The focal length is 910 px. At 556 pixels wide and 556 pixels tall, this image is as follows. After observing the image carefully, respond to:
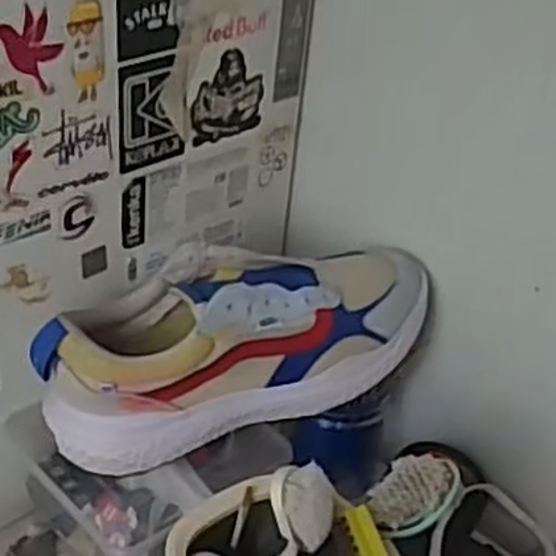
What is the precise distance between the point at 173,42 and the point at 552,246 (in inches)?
11.56

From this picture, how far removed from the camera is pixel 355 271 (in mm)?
679

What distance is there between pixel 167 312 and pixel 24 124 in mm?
168

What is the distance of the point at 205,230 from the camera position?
2.394 ft

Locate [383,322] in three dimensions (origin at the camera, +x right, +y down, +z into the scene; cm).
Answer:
(7.6, 3.3, 66.1)

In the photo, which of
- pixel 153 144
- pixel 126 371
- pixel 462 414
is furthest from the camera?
pixel 462 414

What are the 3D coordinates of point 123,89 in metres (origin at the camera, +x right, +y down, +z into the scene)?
(-0.103, -0.124, 0.605)

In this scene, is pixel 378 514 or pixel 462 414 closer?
pixel 378 514

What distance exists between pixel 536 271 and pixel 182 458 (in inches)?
11.24

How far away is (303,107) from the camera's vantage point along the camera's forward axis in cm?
75.1

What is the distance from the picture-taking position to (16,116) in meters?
0.554

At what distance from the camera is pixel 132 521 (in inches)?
24.75

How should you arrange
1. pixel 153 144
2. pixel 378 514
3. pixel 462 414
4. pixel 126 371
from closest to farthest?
pixel 378 514, pixel 126 371, pixel 153 144, pixel 462 414

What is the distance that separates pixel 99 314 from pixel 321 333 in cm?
15.4

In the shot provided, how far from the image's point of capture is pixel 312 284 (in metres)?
0.659

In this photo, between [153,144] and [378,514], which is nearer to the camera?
[378,514]

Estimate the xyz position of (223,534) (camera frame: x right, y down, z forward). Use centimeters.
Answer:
(-3.4, 16.2, 56.1)

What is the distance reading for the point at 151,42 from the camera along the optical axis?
0.604 meters

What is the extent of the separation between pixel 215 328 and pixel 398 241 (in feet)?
0.645

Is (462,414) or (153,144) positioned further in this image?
(462,414)

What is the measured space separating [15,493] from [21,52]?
1.077ft

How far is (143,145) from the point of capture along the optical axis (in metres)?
0.640

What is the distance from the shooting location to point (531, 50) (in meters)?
0.610
